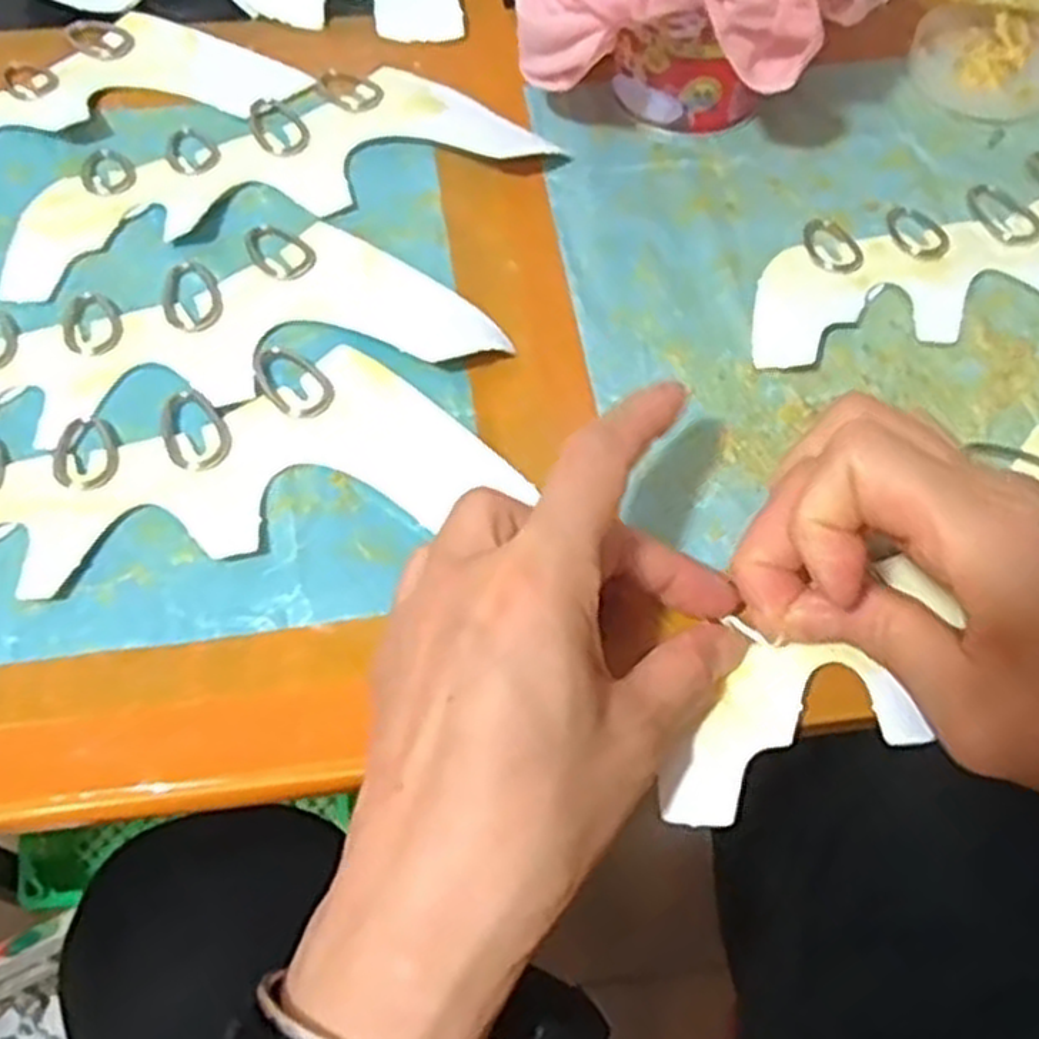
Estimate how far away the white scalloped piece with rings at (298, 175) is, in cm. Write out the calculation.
Edge pixels: (0, 291), (542, 137)
Real size ~ 22.7 cm
Size in the image = sqrt((542 - 0)**2 + (291 - 137)**2) = 563 px
Focal length ~ 1000 px
Distance = focal length * real size / size in the image = 1000 * 22.7 / 563 = 40.3 cm
